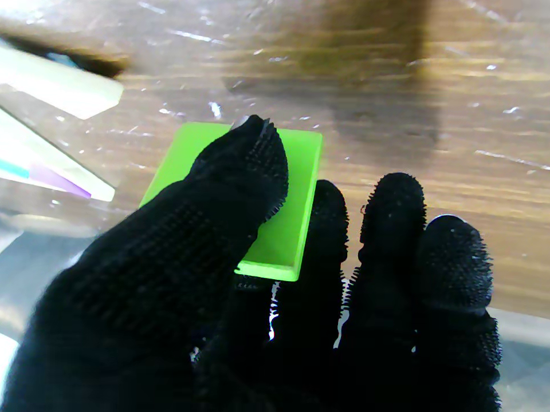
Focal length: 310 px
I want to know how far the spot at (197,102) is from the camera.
133 millimeters, roughly.

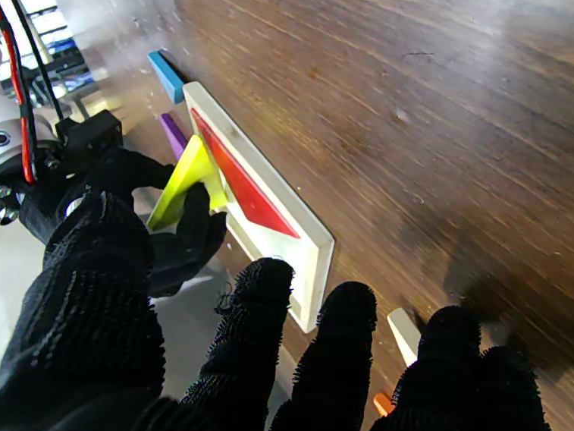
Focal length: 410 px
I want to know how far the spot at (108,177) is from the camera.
271 millimeters, roughly.

